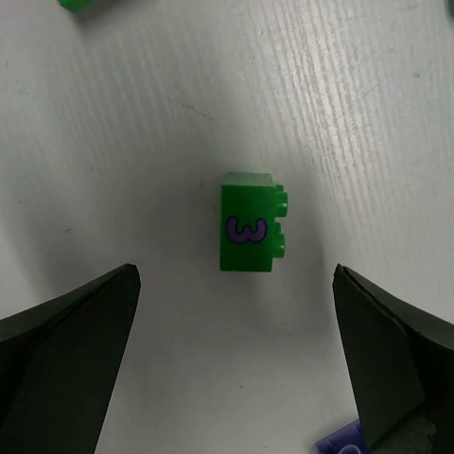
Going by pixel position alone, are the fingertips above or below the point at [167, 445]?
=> Above.
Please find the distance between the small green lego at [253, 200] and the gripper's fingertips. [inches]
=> 1.4 inches.
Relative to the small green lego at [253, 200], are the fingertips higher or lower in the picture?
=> Lower.
